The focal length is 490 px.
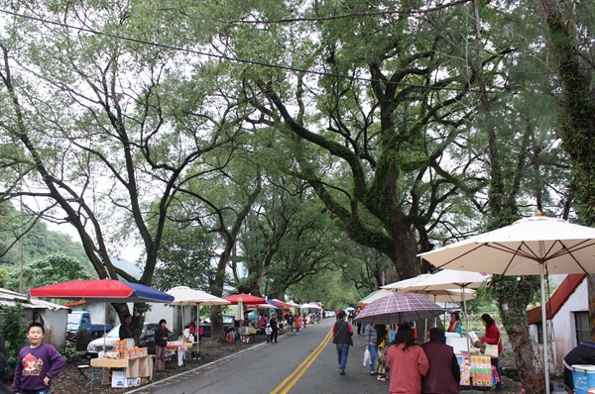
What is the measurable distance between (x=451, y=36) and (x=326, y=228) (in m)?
25.1

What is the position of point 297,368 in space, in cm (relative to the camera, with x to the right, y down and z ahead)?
(-2, 523, 1477)

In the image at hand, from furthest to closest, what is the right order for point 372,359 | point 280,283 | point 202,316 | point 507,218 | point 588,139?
point 202,316 → point 280,283 → point 372,359 → point 507,218 → point 588,139

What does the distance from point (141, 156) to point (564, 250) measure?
57.3 feet

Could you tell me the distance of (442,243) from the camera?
95.5ft

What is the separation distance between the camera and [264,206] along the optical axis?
32.9m

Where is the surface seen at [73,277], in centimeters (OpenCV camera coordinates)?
(-1487, 538, 3231)

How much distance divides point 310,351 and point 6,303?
12.3 metres

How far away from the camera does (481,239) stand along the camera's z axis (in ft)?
19.2

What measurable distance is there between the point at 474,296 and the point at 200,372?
8711mm

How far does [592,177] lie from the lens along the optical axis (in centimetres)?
670

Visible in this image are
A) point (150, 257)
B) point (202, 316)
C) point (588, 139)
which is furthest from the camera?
point (202, 316)

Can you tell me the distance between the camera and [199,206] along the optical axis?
30969mm

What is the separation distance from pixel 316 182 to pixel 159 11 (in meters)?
9.83

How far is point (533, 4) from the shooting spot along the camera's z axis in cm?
793

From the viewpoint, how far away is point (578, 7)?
7.18 m

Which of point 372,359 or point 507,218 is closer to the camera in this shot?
point 507,218

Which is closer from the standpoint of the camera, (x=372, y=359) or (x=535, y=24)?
(x=535, y=24)

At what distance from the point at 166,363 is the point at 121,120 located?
8.43 metres

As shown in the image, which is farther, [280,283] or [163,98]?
[280,283]

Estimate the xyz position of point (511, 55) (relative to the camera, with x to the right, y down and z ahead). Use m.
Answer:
(4.24, -2.81, 9.65)

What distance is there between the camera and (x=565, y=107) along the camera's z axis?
7098mm

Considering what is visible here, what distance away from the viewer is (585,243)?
6078 mm
